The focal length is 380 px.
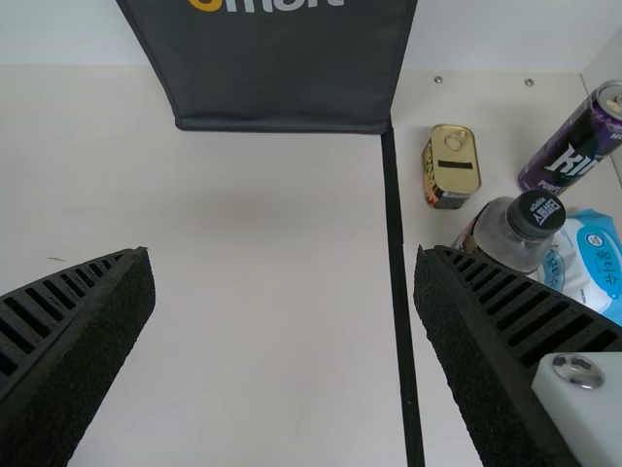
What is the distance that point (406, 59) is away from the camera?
0.59 meters

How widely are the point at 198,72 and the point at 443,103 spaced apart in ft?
1.16

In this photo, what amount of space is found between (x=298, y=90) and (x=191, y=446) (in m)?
0.42

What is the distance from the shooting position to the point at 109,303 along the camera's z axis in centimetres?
8.7

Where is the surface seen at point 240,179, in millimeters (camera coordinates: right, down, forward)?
(-95, -71, 509)

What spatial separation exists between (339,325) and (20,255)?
15.58 inches

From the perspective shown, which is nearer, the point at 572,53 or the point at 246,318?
the point at 246,318

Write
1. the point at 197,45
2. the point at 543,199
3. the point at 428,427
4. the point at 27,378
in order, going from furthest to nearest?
1. the point at 197,45
2. the point at 428,427
3. the point at 543,199
4. the point at 27,378

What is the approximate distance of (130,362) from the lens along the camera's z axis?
0.41 metres

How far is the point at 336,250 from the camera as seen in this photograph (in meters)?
0.47

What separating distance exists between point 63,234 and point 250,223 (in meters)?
0.23

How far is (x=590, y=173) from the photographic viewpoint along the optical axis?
1.719ft

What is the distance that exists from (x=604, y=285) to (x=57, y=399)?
1.619 ft

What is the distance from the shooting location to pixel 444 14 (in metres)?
0.52

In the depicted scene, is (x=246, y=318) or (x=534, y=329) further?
(x=246, y=318)

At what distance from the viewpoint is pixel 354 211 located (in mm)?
492

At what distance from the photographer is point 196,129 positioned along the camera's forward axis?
0.54 m

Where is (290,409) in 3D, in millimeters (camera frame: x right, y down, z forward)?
(-23, 183, 396)

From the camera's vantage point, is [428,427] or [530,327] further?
[428,427]

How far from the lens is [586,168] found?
0.43 m

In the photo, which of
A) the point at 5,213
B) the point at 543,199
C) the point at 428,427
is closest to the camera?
the point at 543,199

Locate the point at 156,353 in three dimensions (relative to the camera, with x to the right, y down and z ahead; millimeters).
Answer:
(-170, 132, 417)

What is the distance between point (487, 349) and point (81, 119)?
63.1 cm
